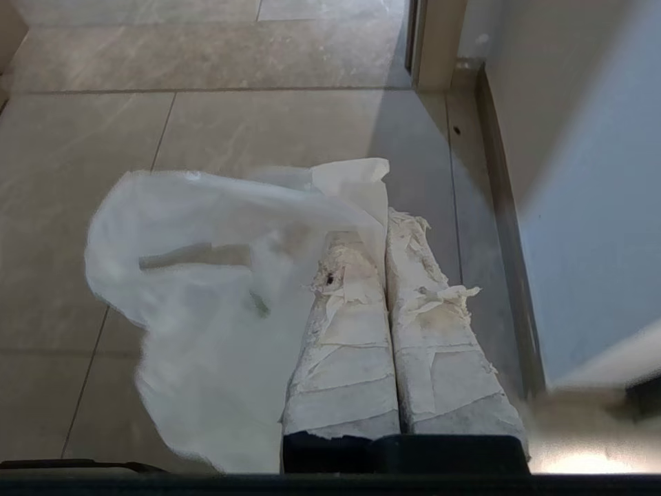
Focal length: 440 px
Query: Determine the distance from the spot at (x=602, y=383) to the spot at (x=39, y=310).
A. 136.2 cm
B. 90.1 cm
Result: B
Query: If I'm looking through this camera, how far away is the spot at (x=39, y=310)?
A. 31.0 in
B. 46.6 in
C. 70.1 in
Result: A
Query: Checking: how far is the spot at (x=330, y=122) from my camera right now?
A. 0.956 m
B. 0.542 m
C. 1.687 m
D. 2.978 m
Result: A
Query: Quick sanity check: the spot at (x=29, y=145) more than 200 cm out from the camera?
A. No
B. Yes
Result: A
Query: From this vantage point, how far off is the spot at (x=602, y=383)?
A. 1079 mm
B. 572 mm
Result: B
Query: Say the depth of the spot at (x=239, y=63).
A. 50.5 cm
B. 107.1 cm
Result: B
